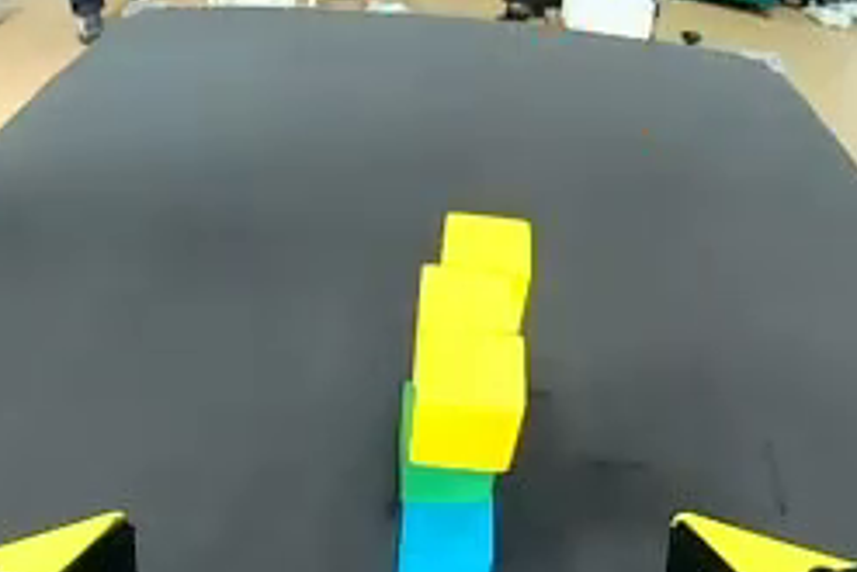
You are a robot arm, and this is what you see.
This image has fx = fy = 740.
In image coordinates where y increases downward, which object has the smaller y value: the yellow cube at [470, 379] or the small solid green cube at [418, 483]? The yellow cube.
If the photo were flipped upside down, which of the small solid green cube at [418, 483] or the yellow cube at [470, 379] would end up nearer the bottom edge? The yellow cube.
